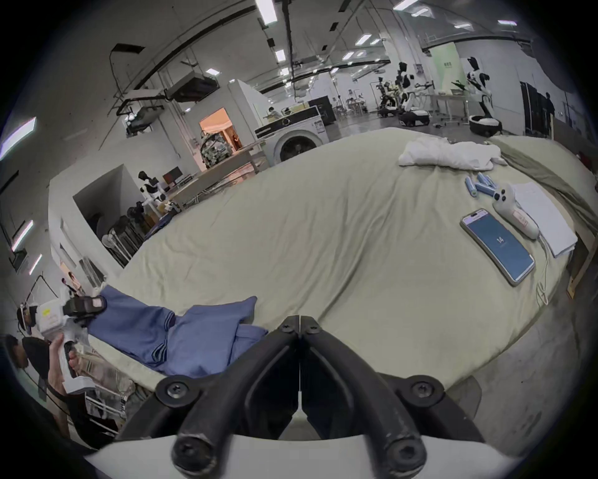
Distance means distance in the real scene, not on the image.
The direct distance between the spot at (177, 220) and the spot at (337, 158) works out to 105.7 cm.
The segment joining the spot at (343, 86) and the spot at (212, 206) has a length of 782.3 cm.
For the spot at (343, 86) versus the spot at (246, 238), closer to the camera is the spot at (246, 238).
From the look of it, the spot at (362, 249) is 28.3 cm from the camera.
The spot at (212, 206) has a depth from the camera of 86.5 cm.
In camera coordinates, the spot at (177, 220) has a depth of 101.8 cm.
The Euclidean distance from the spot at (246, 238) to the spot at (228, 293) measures 17.3 cm.
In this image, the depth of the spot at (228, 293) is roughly 33.8 cm.
